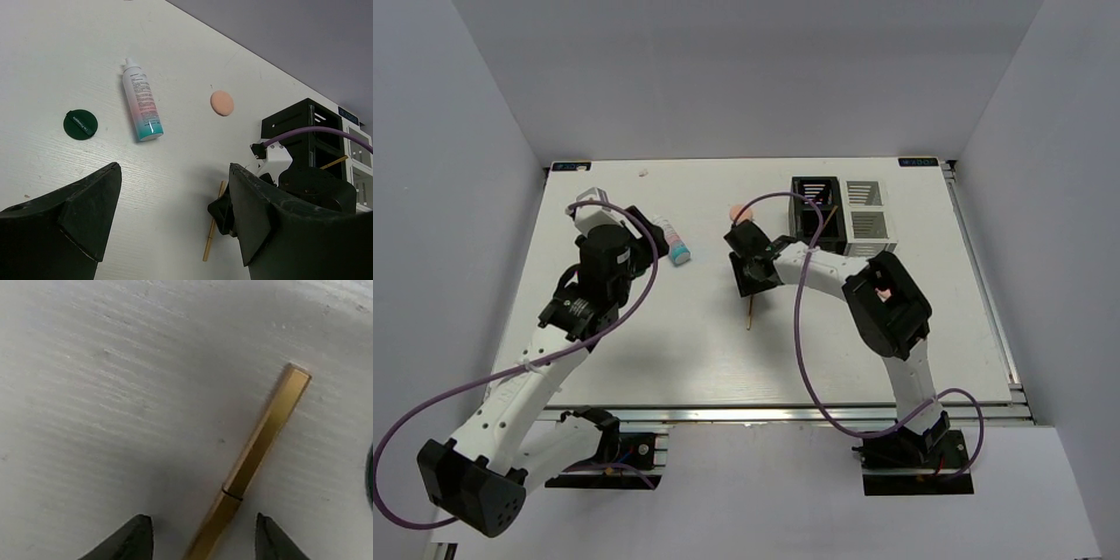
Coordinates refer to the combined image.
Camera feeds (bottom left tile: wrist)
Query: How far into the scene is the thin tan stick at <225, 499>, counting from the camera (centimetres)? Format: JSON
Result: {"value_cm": 14.0}
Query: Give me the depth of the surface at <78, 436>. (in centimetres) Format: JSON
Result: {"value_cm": 14.2}
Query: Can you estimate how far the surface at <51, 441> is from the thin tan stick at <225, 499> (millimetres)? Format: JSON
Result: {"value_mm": 53}
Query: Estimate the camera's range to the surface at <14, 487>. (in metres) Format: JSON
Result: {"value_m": 0.149}
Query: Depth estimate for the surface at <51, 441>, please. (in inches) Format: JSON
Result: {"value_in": 5.7}
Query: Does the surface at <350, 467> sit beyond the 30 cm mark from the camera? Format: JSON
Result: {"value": false}
